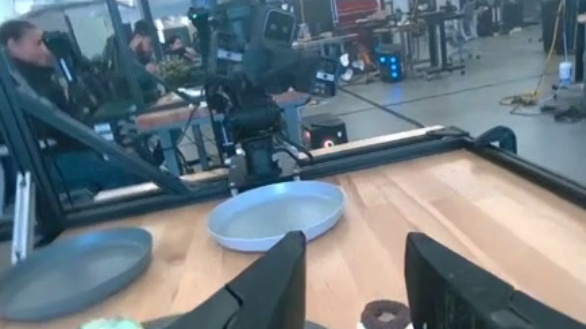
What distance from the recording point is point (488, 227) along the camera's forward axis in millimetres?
486

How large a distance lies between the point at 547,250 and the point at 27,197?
0.731 meters

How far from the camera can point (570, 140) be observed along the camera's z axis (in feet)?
10.833

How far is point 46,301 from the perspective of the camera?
1.656ft

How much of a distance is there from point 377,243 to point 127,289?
291 mm

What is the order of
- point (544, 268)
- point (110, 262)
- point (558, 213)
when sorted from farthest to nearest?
point (110, 262)
point (558, 213)
point (544, 268)

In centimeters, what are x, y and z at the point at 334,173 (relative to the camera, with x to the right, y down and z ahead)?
(7.3, 1.6, 75.7)

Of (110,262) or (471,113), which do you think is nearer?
(110,262)

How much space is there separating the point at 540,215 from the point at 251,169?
453mm

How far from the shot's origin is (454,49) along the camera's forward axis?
466.2 centimetres

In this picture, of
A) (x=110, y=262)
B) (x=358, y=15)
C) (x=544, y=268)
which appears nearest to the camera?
(x=544, y=268)

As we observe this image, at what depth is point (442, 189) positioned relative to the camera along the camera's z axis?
61.0cm

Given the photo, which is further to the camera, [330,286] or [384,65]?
[384,65]

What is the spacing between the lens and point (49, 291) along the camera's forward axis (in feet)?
1.727

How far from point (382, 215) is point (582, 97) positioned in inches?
160.70

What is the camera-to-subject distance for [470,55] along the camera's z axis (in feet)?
16.030

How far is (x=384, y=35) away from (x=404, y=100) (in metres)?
0.826

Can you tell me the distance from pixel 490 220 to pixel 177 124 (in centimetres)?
160.8

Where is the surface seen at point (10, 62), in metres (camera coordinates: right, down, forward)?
(-0.446, -0.160, 0.721)

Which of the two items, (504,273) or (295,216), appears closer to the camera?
(504,273)

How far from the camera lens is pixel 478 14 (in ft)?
14.900

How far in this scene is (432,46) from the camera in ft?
15.016

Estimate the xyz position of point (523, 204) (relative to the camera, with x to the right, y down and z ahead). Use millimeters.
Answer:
(289, 50, 524)
